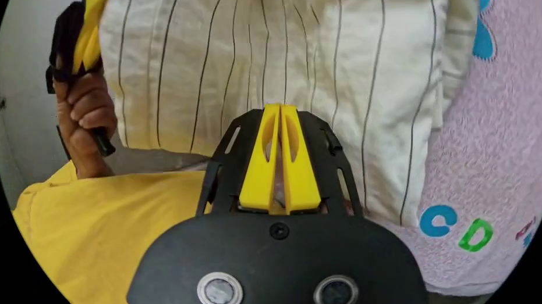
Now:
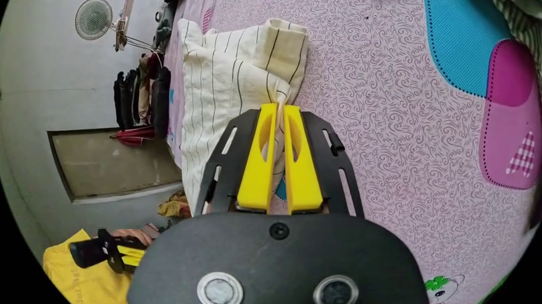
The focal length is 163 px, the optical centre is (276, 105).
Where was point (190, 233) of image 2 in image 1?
on the gripper
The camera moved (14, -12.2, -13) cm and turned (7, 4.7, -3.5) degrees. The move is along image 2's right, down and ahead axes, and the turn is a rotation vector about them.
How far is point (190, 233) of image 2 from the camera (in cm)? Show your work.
Same point in image 1: it moves with the camera, so can't triangulate
Depth by eye ≈ 4.0 cm
